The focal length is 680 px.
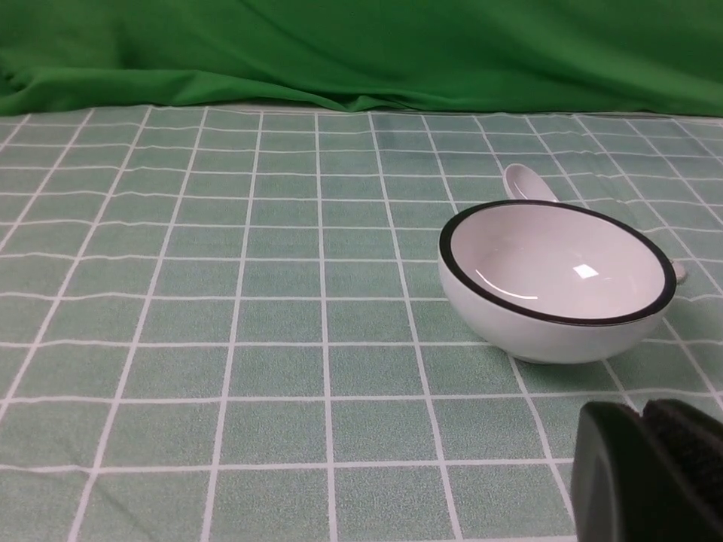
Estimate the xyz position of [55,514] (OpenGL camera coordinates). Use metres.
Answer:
(-0.115, -0.092, -0.257)

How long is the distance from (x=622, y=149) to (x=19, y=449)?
1.625ft

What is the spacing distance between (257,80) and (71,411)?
0.38m

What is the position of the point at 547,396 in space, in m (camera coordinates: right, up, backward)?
(0.089, -0.060, -0.325)

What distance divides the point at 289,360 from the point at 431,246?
0.14 metres

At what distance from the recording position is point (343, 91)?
2.008 feet

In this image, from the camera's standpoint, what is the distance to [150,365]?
327mm

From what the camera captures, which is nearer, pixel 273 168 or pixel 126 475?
pixel 126 475

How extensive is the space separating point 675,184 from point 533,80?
16.7 centimetres

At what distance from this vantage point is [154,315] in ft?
1.17

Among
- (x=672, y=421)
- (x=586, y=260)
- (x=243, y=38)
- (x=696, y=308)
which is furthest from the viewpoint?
(x=243, y=38)

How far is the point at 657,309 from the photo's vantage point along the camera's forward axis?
0.982 ft

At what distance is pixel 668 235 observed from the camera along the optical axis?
1.506 ft

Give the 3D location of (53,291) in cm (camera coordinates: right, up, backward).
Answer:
(-16.5, -1.1, -36.9)

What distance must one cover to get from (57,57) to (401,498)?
49.0 cm

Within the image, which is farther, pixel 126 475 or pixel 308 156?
pixel 308 156

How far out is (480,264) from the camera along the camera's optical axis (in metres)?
0.35

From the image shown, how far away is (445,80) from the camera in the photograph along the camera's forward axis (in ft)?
2.03

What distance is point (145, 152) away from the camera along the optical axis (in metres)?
0.52

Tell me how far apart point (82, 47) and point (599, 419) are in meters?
0.58

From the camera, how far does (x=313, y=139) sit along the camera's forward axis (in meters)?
0.56

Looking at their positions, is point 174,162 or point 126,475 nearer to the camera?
point 126,475

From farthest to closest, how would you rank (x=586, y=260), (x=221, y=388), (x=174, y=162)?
(x=174, y=162)
(x=586, y=260)
(x=221, y=388)
